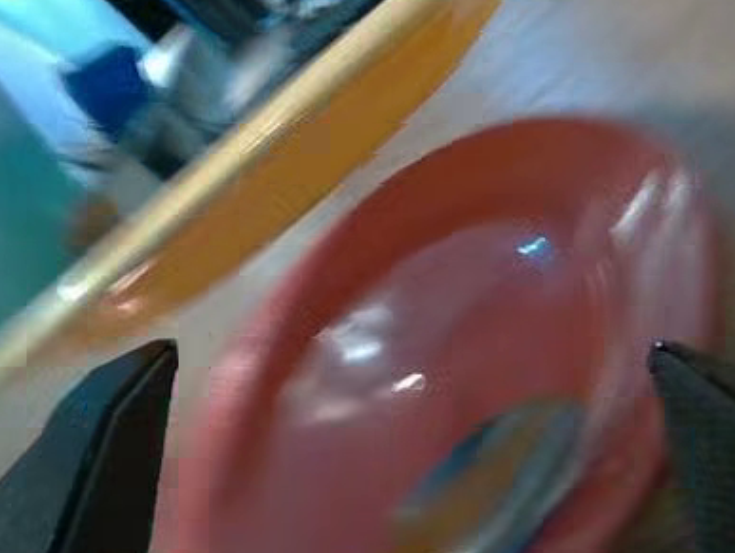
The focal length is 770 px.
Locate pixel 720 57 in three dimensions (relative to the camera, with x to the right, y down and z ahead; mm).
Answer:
(110, -68, 243)

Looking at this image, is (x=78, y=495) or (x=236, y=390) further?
(x=236, y=390)

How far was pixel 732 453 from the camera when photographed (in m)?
0.088

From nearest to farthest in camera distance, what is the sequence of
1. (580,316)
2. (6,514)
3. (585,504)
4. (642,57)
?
1. (6,514)
2. (585,504)
3. (580,316)
4. (642,57)

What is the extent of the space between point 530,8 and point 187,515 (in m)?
0.278

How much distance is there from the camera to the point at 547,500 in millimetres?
164

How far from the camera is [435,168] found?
0.961 feet

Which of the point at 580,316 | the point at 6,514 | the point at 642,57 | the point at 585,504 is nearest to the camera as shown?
the point at 6,514

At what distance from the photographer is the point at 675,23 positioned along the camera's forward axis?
276 millimetres

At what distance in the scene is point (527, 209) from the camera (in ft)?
0.806

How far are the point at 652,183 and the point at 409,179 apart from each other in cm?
11.7

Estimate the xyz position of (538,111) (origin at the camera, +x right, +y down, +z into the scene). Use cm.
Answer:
(6.7, -6.5, 30.5)

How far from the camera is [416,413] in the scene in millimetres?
228

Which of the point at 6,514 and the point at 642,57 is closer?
the point at 6,514

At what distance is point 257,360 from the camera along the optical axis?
0.317 m

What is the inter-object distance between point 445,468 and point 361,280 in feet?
0.395

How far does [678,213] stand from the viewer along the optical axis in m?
0.192

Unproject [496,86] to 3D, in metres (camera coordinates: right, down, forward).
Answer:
(0.058, -0.085, 0.347)

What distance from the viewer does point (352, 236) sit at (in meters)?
0.320

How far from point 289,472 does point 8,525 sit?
196mm

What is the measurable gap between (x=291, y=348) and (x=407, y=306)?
0.200 ft

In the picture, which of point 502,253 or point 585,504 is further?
point 502,253
